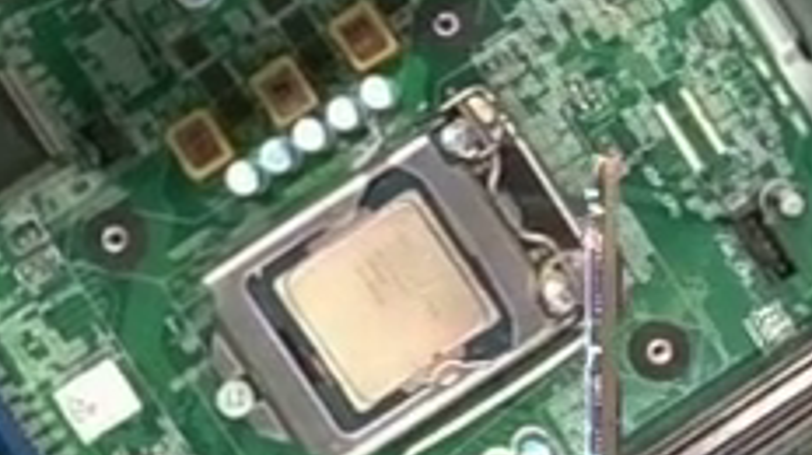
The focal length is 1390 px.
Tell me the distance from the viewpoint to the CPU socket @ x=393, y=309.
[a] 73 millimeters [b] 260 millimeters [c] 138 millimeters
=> [b]
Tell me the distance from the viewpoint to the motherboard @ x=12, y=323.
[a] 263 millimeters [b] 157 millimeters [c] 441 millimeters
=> [a]
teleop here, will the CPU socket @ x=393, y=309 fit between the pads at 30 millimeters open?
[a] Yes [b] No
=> [b]
